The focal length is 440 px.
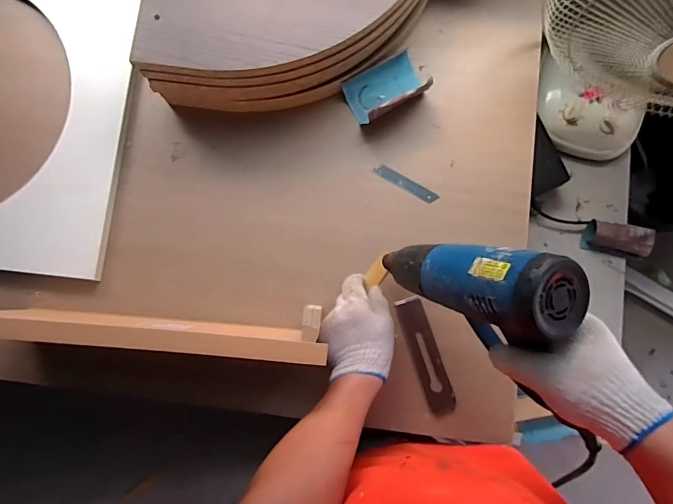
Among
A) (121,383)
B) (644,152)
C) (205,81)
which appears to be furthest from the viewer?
(121,383)

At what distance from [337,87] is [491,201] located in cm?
27.7

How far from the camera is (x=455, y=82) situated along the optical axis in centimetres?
66.1

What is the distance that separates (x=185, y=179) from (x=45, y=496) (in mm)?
1467

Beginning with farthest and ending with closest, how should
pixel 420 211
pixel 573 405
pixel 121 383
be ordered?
pixel 121 383 → pixel 420 211 → pixel 573 405

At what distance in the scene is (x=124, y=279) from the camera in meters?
0.616

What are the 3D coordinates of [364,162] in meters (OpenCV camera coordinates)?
(0.043, -0.134, 0.653)

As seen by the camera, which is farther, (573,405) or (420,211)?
(420,211)

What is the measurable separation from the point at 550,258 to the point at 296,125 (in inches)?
17.08

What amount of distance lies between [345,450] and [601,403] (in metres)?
0.240

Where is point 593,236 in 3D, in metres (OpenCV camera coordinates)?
(0.476, -0.030, 0.814)

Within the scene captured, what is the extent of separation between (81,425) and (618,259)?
168.1 centimetres

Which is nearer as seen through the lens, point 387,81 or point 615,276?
point 387,81

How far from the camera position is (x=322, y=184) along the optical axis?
0.666 metres

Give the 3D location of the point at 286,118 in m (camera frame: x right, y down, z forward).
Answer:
(-0.075, -0.203, 0.659)

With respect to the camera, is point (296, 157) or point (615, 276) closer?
point (296, 157)

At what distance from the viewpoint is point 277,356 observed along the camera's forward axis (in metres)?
0.446

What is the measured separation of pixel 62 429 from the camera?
1.453m

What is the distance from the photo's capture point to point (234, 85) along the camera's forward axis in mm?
573

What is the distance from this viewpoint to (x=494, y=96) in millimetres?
655

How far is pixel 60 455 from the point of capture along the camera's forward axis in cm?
146.7

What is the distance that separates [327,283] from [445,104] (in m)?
0.323

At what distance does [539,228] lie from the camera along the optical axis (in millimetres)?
835
